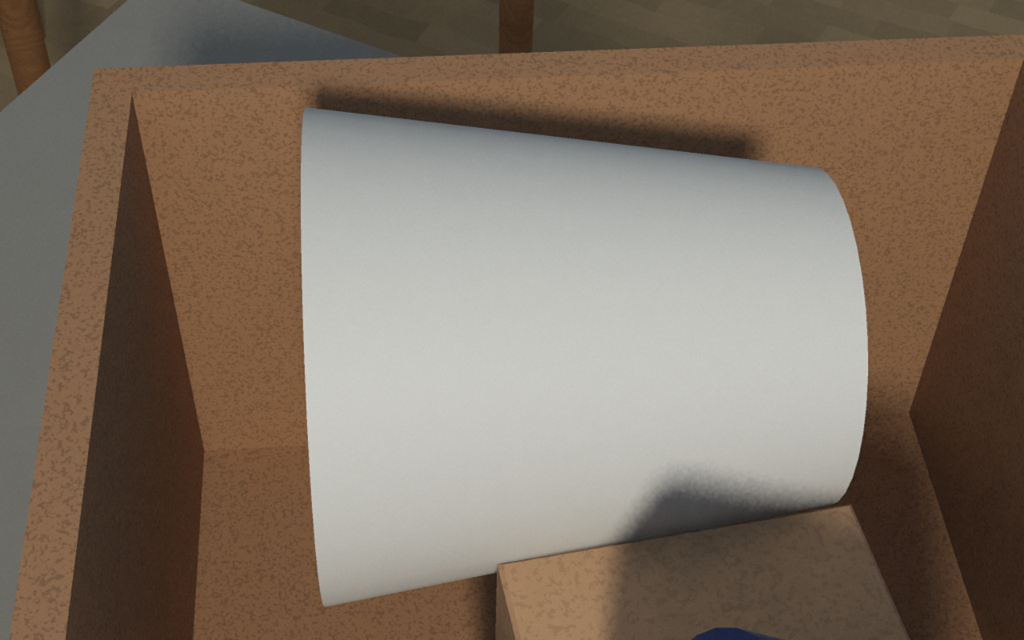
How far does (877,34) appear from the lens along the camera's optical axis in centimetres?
162.4

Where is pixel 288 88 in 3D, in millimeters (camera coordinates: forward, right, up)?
(320, -45, 47)

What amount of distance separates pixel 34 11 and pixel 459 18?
1.920ft

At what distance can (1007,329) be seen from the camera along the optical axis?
346 millimetres

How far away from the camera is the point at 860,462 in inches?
15.96

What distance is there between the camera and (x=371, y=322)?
0.797 ft

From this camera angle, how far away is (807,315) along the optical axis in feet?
0.85

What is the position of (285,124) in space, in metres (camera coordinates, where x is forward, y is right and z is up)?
(0.327, -0.047, 0.040)

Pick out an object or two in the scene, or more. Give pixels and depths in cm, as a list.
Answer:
- cup (562, 346): 24.9 cm

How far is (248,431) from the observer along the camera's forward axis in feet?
1.31

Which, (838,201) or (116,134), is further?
(116,134)

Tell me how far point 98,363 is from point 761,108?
0.488 feet

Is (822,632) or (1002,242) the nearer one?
(822,632)

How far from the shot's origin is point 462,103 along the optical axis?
327 millimetres

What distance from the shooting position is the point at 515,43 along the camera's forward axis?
128.8 cm

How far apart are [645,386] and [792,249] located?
1.37 inches

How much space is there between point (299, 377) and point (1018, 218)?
0.17 metres

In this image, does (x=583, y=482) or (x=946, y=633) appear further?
(x=946, y=633)
